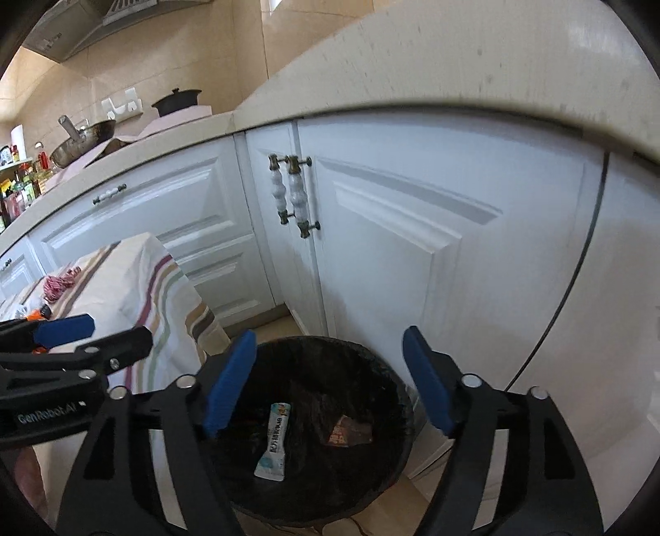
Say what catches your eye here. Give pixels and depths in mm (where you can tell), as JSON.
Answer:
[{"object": "black pot", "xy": [177, 100], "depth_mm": 640}, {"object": "orange snack wrapper", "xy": [349, 431], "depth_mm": 316}, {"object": "black bin", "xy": [388, 375], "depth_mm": 290}, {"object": "wok", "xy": [83, 137]}]

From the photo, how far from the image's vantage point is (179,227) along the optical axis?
64.3 cm

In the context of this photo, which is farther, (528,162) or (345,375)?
(345,375)

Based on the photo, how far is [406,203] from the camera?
0.186 metres

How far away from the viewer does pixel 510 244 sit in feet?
0.373

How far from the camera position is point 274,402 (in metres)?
0.369

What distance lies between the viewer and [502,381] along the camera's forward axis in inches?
5.51

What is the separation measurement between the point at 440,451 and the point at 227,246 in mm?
750

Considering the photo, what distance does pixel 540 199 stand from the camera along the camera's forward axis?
8.8 centimetres

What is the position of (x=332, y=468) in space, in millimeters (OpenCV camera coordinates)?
(3, 278, 267)

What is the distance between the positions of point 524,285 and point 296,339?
31.1 centimetres

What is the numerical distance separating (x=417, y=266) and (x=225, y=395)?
0.169m

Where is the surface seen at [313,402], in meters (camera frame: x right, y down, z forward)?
(-0.026, 0.216, 0.362)

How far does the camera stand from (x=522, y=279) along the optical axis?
4.40 inches

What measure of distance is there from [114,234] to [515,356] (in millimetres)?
865

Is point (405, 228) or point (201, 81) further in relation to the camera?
point (201, 81)

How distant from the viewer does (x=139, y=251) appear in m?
0.302

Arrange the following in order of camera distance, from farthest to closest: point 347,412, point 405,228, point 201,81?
point 201,81
point 347,412
point 405,228
